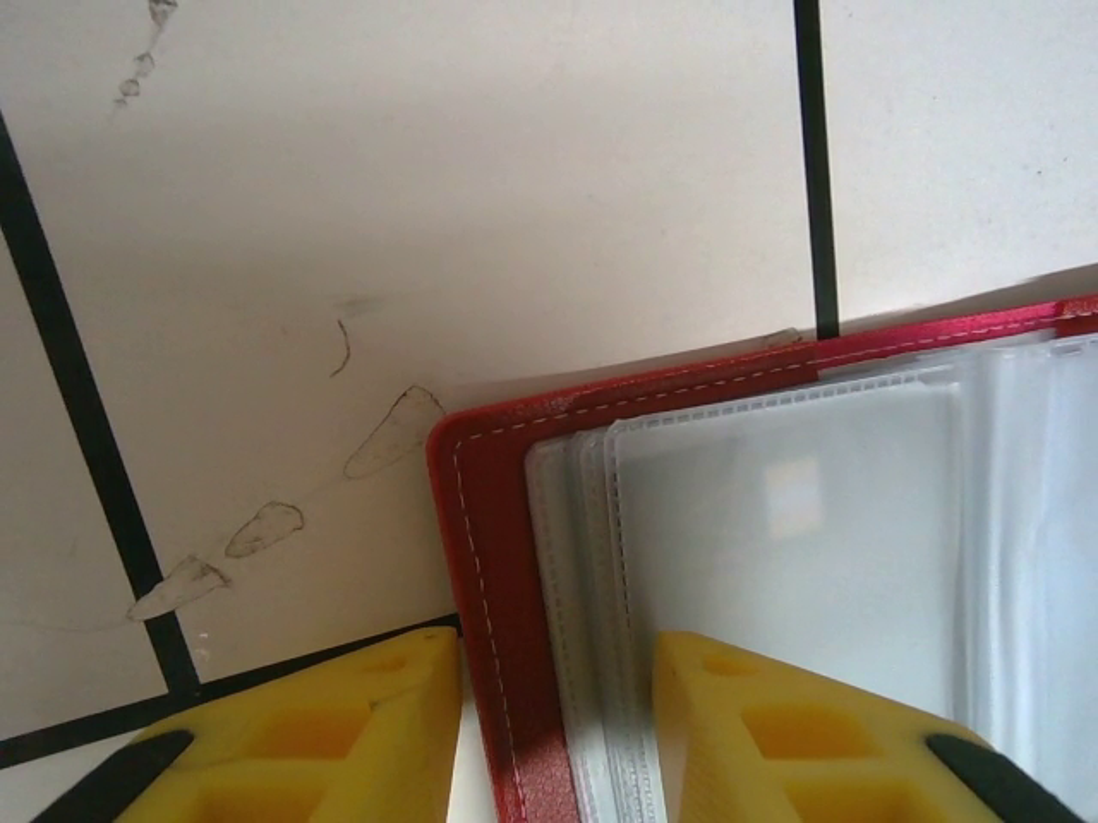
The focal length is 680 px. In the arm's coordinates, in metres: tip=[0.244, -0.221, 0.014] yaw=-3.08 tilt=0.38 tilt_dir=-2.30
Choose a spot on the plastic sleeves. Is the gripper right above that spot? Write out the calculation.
Plastic sleeves: pixel (805, 534)
Where the gripper would land: (553, 658)
Offset right in the image ≈ 0.039 m
Offset up in the image ≈ 0.015 m
Image right, in the arm's axes = (cos(yaw), sin(yaw)) = (cos(-3.08), sin(-3.08)) = (-0.998, -0.062)
Image up, in the arm's axes = (-sin(yaw), cos(yaw)) = (0.062, -0.998)
Move = offset right × image right + offset up × image up = 0.039 × (-0.998, -0.062) + 0.015 × (0.062, -0.998) = (-0.038, -0.017) m
Goal = tip + move = (0.244, -0.221) + (-0.038, -0.017) = (0.206, -0.238) m
Length of the move = √((-0.038)² + (-0.017)²) = 0.042 m
Lined up (within 0.02 m)? 0.042 ≥ 0.02, so no
